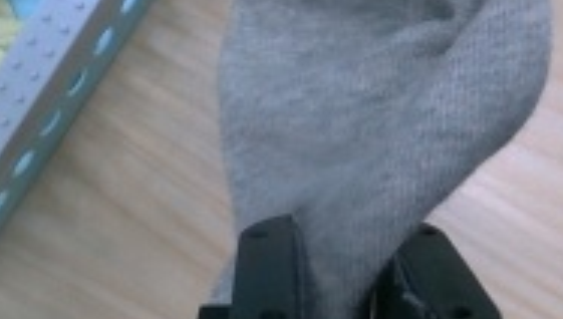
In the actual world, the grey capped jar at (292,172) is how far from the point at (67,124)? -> I can't tell, because I don't see any grey capped jar.
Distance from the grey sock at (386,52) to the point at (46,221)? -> 6.0 inches
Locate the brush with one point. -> I can't find the brush in this picture.
